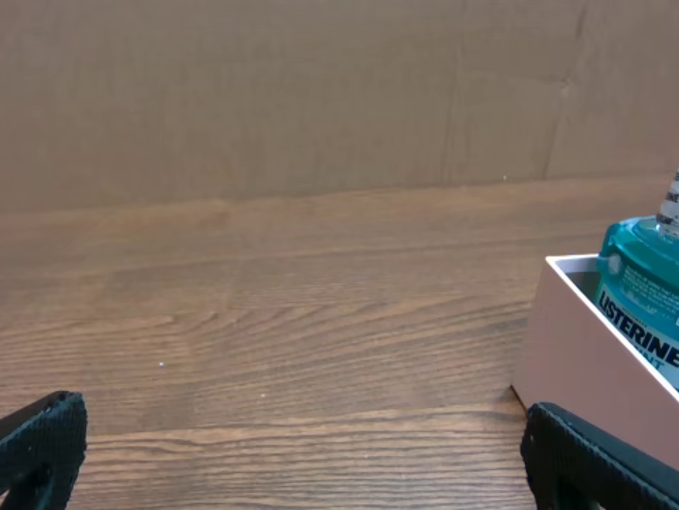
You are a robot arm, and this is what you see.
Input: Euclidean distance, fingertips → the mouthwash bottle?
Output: 19.9cm.
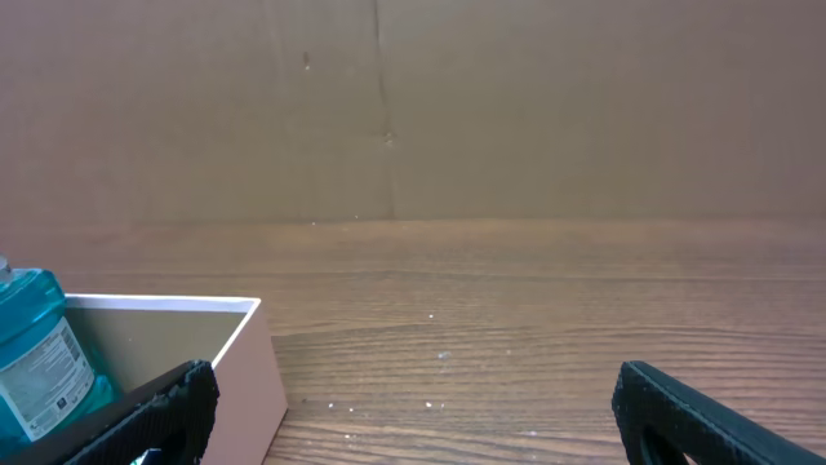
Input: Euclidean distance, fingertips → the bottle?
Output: 29.8cm.
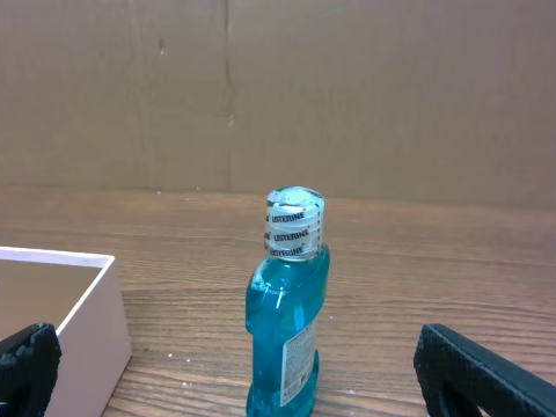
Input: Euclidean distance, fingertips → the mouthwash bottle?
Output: 10.6cm.
